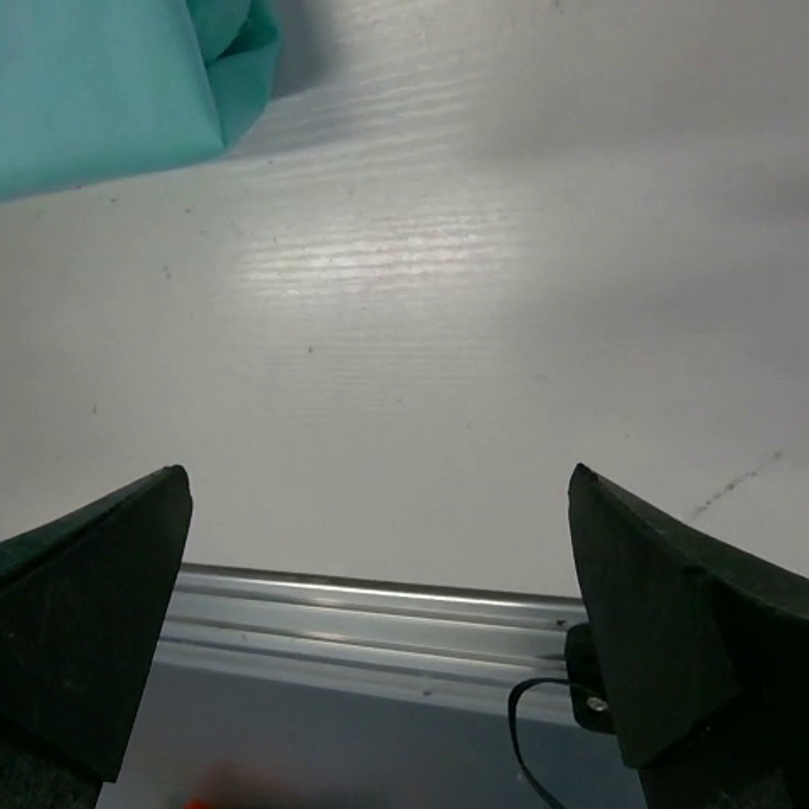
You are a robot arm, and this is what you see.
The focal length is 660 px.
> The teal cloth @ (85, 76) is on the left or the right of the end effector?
left
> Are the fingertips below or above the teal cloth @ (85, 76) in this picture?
below
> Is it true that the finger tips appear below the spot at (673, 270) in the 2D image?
yep
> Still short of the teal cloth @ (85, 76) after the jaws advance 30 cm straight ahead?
nope
